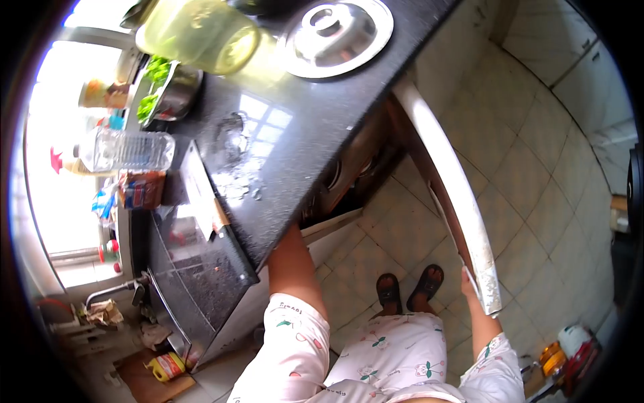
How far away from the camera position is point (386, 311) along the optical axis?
34.93 inches

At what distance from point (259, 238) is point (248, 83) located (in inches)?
8.93

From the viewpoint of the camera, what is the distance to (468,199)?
184 millimetres

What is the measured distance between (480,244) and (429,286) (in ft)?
2.560

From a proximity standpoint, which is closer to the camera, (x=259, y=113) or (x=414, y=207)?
(x=259, y=113)

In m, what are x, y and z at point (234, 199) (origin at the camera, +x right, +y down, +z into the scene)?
(-0.136, 0.005, 0.271)

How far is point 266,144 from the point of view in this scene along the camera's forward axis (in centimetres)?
24.2

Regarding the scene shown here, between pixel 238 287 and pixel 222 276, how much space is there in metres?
0.044

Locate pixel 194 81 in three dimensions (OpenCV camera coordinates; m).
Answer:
(-0.268, -0.226, 0.294)

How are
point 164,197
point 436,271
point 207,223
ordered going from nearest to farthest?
point 207,223 < point 164,197 < point 436,271

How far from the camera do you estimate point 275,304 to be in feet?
0.947

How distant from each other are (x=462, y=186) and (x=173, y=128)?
23.31 inches

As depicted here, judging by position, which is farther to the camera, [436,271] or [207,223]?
[436,271]

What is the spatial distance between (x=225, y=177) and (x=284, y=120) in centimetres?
12.8

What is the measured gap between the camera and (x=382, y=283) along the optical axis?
36.30 inches

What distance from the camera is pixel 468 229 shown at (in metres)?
0.190

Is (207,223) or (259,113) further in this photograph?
(207,223)

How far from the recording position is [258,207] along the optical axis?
252 millimetres

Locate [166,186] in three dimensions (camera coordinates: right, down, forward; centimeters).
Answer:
(-40.1, -2.4, 38.9)

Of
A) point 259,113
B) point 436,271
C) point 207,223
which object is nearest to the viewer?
point 259,113

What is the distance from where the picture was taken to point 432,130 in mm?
196

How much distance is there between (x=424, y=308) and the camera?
2.458 ft

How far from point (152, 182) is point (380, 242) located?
0.941m
